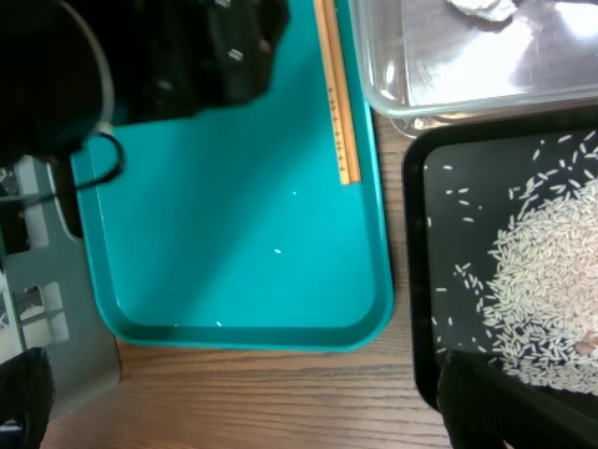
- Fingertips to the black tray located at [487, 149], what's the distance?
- ~9.7 inches.
